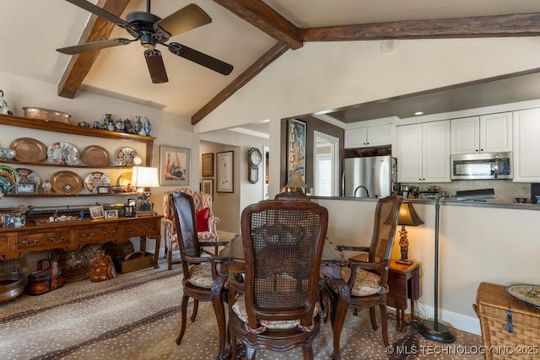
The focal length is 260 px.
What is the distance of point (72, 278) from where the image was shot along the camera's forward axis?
339 centimetres

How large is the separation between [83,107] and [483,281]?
5142 millimetres

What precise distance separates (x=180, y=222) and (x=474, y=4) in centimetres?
278

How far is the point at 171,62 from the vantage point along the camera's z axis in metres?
3.49

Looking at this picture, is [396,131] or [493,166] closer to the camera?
[493,166]

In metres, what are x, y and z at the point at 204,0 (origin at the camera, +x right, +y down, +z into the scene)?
(-0.69, -1.88, 2.70)

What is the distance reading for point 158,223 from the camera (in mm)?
3920

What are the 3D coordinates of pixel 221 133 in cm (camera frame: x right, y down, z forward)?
(-103, -99, 550)

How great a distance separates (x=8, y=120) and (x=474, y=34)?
482cm

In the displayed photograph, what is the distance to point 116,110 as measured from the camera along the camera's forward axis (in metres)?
4.05

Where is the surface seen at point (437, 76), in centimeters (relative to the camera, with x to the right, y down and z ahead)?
(156, -96, 240)

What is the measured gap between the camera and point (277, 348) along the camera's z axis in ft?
4.65

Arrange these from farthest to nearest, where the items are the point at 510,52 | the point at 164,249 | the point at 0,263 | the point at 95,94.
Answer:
the point at 164,249 > the point at 95,94 > the point at 0,263 > the point at 510,52

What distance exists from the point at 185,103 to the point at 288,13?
244cm

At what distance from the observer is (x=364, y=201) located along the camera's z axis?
3012mm

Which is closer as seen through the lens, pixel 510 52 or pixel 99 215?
pixel 510 52

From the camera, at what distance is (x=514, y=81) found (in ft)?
9.86

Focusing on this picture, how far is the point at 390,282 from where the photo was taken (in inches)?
92.4

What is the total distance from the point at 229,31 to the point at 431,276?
140 inches

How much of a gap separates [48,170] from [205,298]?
3042 millimetres

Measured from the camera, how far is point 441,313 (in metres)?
2.44

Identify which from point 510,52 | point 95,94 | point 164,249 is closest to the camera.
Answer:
point 510,52

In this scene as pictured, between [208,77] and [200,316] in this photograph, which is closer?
[200,316]
